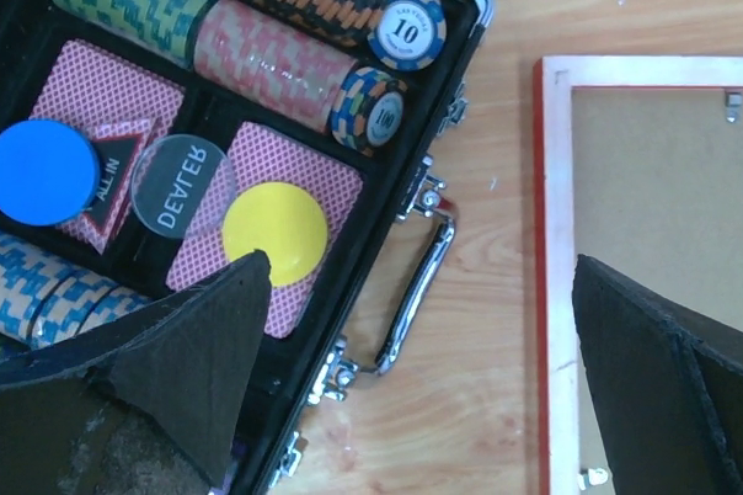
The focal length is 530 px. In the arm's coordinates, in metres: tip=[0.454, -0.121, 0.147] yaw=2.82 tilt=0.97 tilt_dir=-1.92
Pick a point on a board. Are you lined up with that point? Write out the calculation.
Board: at (735, 180)
Where the gripper would land if lowered straight down: (408, 256)
Gap right in the image ≈ 0.181 m
Gap up in the image ≈ 0.043 m
Image right, in the arm's axes = (cos(yaw), sin(yaw)) = (cos(2.82), sin(2.82)) = (-0.949, 0.316)
Image up, in the arm's axes = (-sin(yaw), cos(yaw)) = (-0.316, -0.949)
Move = gap right × image right + gap up × image up = 0.181 × (-0.949, 0.316) + 0.043 × (-0.316, -0.949) = (-0.185, 0.016) m
New position = tip + move = (0.454, -0.121) + (-0.185, 0.016) = (0.269, -0.105) m
Distance to move = √((-0.185)² + 0.016²) = 0.186 m
Lined up (within 0.02 m)? 0.186 ≥ 0.02, so no
